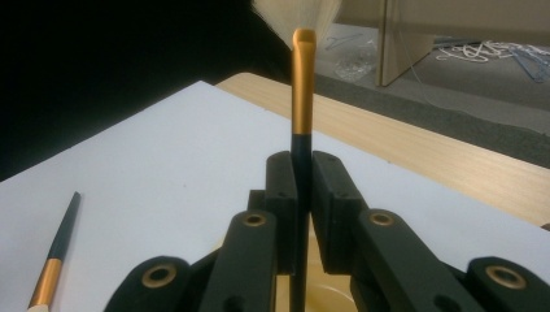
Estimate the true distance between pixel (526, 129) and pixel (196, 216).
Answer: Somewhere around 153.1 centimeters.
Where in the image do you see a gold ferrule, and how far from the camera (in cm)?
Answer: (301, 98), 8.9 centimeters
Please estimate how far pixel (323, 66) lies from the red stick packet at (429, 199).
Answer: I can't answer that: there isn't a red stick packet in the photo.
